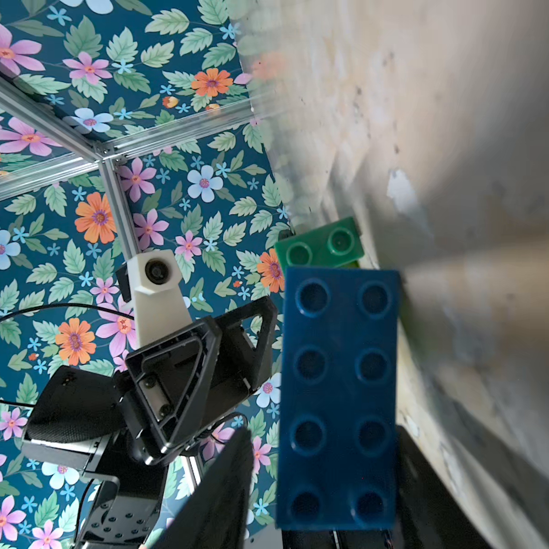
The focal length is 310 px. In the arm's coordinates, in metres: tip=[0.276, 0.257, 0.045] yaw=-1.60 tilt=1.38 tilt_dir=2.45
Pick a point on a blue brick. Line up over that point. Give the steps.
Blue brick: pixel (336, 379)
Going straight down, the gripper lands at: (428, 401)
Offset right in the image ≈ -0.018 m
Offset up in the image ≈ 0.020 m
Image right, in the arm's axes = (cos(yaw), sin(yaw)) = (cos(-1.60), sin(-1.60)) = (-0.029, -1.000)
Image up, in the arm's axes = (-sin(yaw), cos(yaw)) = (1.000, -0.029)
Move = offset right × image right + offset up × image up = -0.018 × (-0.029, -1.000) + 0.020 × (1.000, -0.029) = (0.021, 0.017) m
Goal = tip + move = (0.276, 0.257) + (0.021, 0.017) = (0.297, 0.274) m
Distance to move = √(0.021² + 0.017²) = 0.027 m
Lined up already (within 0.02 m)? 0.027 ≥ 0.02, so no
